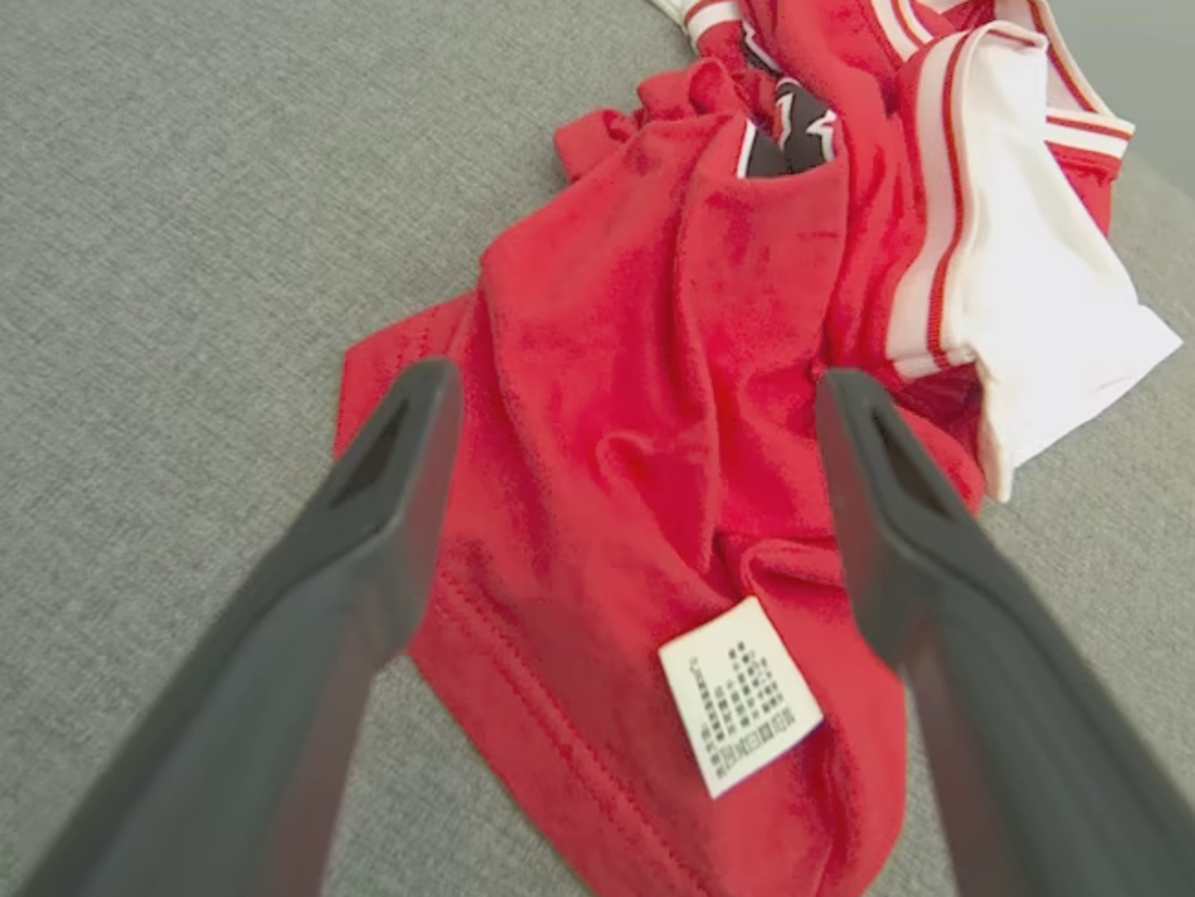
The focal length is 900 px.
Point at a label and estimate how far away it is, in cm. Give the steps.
Pixel: (739, 693)
Opposite edges: (695, 631), (771, 761)
Size in the image = sqrt((771 - 695)^2 + (761 - 631)^2) = 151 px
True size ≈ 2.5 cm
Distance from the camera = focal length * true size / size in the image = 900 * 2.5 / 151 = 14.9 cm
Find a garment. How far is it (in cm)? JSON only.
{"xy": [629, 508], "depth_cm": 15.9}
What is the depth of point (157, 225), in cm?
18.6
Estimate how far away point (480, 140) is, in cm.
22.9
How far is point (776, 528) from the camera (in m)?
0.187
